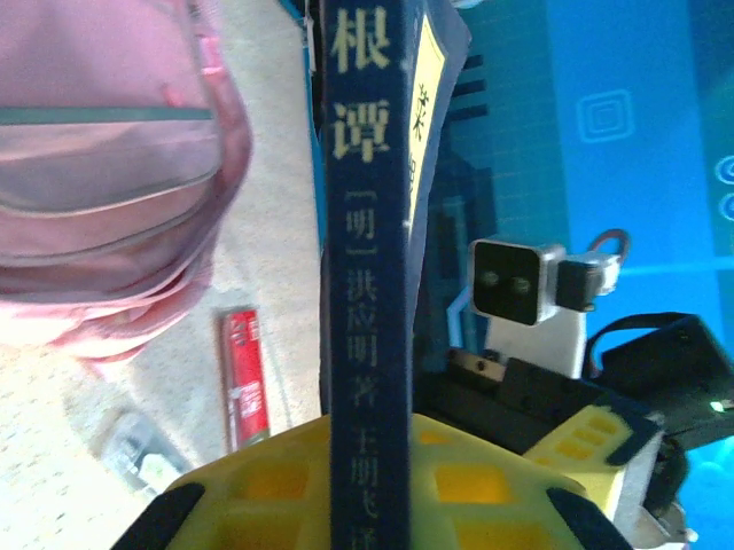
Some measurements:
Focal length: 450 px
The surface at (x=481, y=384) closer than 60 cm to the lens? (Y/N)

Y.

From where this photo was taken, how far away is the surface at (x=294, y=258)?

Estimated at 67.9 cm.

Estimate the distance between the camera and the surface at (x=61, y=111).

The camera is 25.3 cm from the surface at (x=61, y=111).

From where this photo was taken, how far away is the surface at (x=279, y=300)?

Somewhere near 62.1 cm.

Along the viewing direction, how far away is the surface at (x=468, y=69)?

I'd say 75.8 cm.

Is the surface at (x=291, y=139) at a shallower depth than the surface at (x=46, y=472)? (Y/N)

N.

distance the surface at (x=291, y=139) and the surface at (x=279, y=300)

Approximately 26.6 cm.

